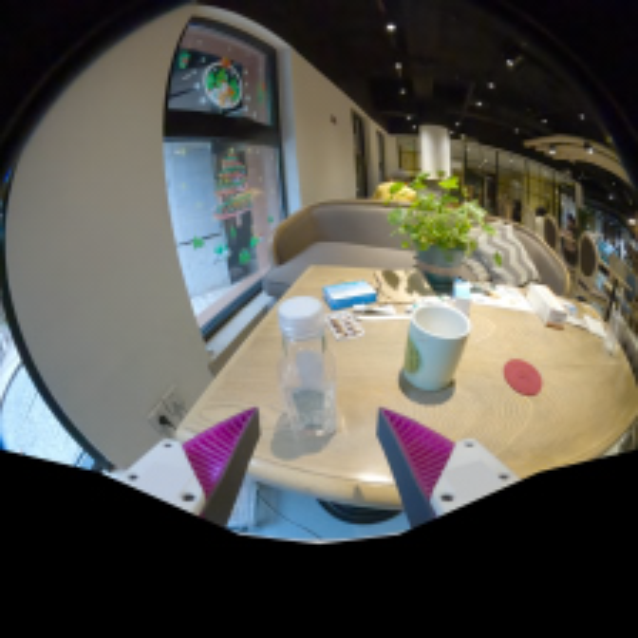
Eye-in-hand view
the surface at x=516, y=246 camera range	108 cm
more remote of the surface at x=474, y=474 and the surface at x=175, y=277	The surface at x=175, y=277
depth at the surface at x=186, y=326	85 cm
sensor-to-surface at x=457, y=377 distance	33 cm
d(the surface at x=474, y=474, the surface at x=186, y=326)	96 cm
